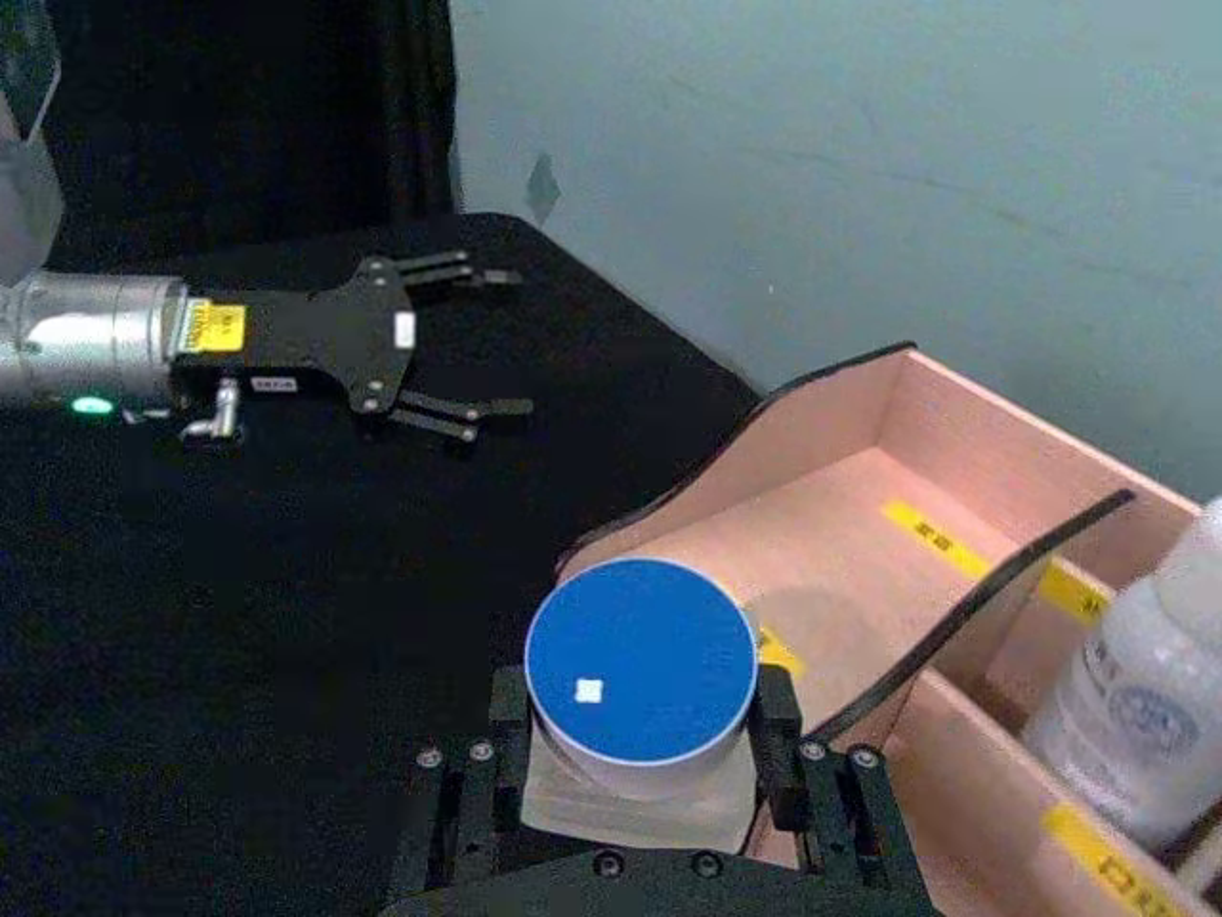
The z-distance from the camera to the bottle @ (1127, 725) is 190 millimetres.
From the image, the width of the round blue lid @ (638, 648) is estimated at 45 millimetres.
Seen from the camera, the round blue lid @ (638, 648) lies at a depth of 149 millimetres.
